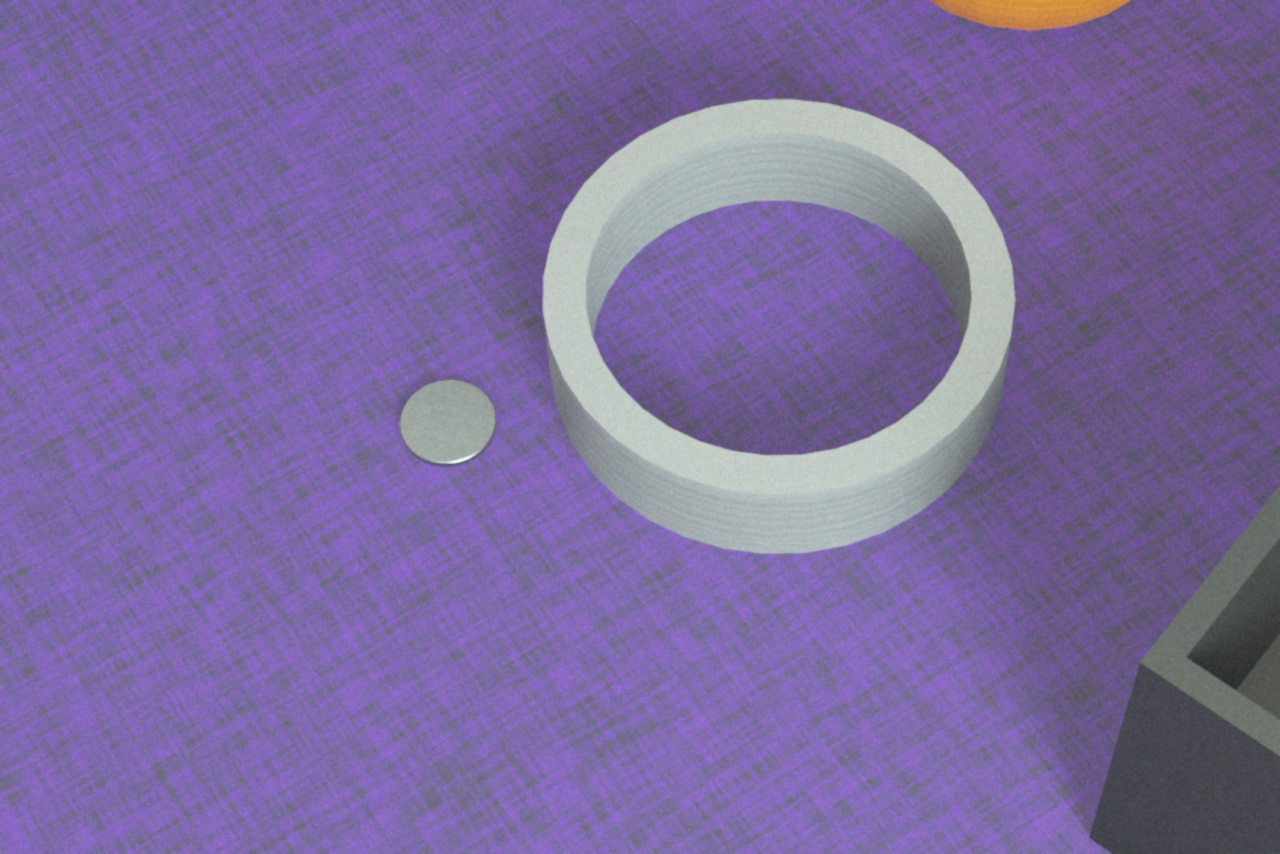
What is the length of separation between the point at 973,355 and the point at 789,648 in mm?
67

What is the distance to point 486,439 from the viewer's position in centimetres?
55.2

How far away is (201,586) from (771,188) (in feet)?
0.47

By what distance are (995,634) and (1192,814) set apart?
0.227 ft

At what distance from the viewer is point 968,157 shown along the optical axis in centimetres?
58.6

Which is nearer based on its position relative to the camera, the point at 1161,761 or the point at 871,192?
the point at 1161,761

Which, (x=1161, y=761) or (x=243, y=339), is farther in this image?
(x=243, y=339)

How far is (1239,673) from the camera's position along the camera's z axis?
1.667 feet

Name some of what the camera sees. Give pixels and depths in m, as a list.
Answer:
- coin (448,423): 0.554 m

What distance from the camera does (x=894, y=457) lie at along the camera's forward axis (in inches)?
20.53

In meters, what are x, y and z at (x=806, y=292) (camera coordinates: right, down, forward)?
(0.034, -0.028, 0.570)

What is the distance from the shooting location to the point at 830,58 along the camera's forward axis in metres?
0.60

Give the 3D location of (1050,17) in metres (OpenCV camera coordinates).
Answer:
(0.085, -0.085, 0.573)

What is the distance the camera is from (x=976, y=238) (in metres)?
0.55

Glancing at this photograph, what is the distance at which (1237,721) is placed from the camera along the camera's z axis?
43.7 cm

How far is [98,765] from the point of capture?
20.50 inches

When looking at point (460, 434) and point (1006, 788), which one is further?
point (460, 434)

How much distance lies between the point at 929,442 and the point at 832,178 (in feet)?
0.24
